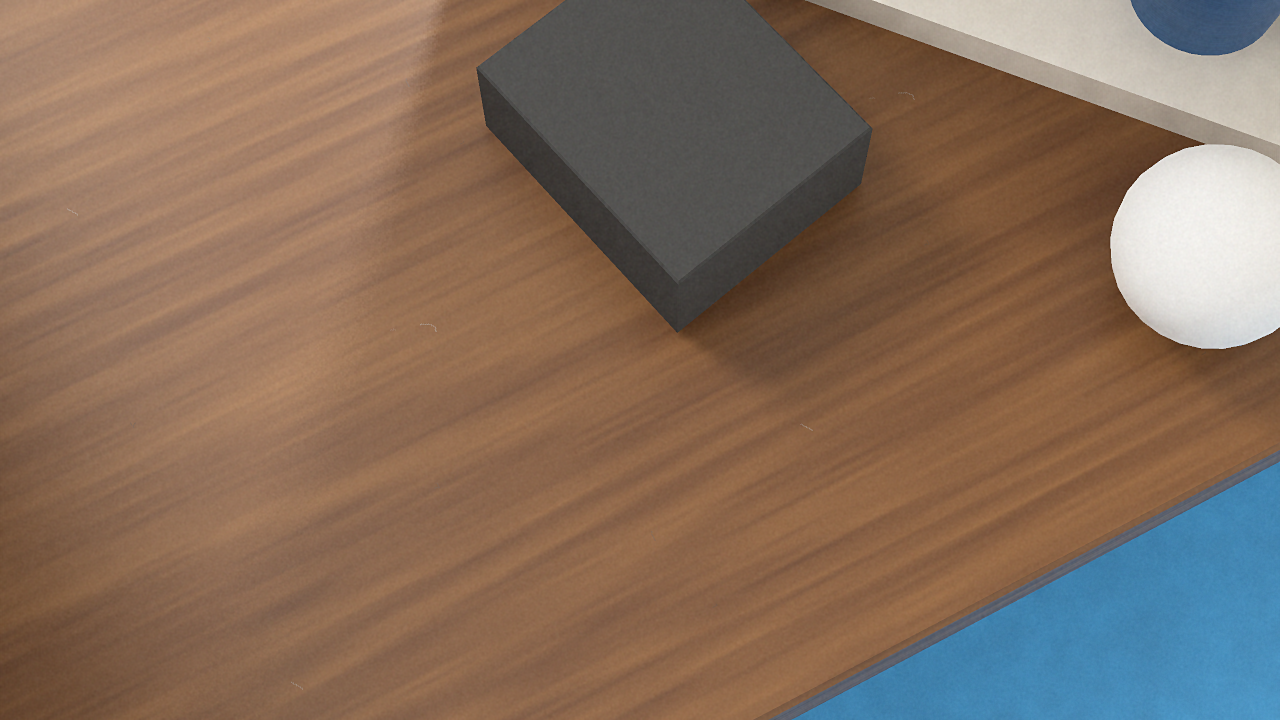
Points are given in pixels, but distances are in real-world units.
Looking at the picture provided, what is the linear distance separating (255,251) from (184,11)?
9.8 cm

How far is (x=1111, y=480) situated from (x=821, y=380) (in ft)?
0.33

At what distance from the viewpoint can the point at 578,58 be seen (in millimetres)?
727

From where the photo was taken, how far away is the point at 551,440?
2.398 ft

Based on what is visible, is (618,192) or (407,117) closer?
(618,192)

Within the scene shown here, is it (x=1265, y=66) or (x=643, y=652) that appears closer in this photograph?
(x=643, y=652)

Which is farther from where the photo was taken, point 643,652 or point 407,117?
point 407,117

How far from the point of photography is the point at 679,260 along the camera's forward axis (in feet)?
2.31

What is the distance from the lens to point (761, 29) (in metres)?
0.73

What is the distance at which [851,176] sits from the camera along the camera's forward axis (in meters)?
0.74

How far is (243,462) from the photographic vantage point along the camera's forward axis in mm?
729

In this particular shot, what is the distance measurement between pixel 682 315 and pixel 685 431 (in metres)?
0.04

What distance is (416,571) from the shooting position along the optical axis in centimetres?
71.6

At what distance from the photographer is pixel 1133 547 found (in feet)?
4.41

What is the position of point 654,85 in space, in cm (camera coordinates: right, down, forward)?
(0.5, -9.1, 72.4)

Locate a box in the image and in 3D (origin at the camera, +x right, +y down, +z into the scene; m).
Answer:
(674, 138), at (0.011, -0.072, 0.717)

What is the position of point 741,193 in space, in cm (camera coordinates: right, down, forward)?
(3.3, -5.4, 71.0)

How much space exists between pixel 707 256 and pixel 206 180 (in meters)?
0.18
